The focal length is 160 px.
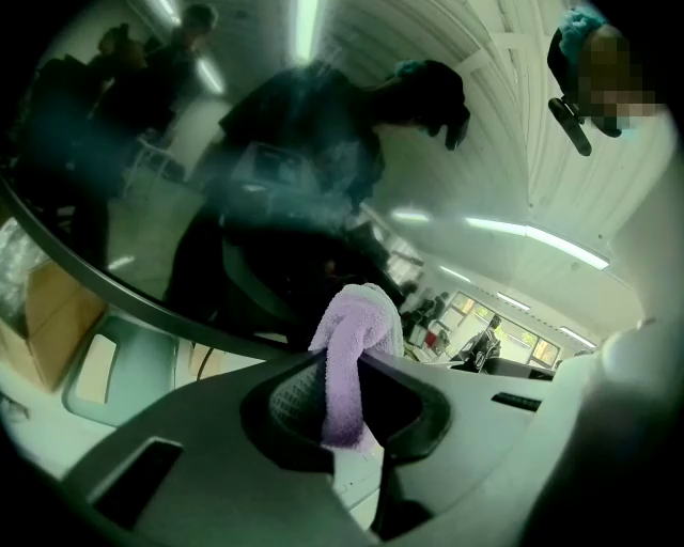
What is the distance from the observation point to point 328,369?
4.09 inches
